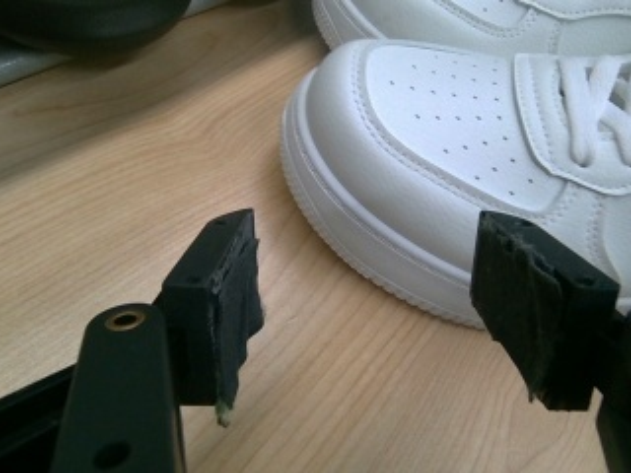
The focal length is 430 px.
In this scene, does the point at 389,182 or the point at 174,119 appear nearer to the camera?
the point at 389,182

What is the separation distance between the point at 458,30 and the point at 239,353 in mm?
173

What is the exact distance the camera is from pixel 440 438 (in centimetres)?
15.0

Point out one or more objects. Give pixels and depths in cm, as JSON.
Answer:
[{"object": "white toe cap", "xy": [438, 119], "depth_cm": 14.2}]

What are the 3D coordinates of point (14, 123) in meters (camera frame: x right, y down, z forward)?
(-0.114, -0.043, 0.162)

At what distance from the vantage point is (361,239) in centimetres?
15.3

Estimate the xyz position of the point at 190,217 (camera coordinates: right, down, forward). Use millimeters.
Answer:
(-48, -7, 164)

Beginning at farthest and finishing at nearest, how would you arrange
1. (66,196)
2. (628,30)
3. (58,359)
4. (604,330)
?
(628,30), (66,196), (58,359), (604,330)

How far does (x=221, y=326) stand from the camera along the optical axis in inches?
2.84

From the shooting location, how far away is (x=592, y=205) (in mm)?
138

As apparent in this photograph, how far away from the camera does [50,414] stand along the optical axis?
63 millimetres

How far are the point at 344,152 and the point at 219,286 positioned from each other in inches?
3.23

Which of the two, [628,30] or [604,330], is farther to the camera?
[628,30]

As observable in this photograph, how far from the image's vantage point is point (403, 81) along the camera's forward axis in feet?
0.479

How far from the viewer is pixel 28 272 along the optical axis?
0.458ft

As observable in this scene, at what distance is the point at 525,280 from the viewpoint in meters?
0.081

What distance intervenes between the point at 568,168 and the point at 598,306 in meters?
0.085

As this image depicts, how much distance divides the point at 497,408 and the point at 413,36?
6.34 inches
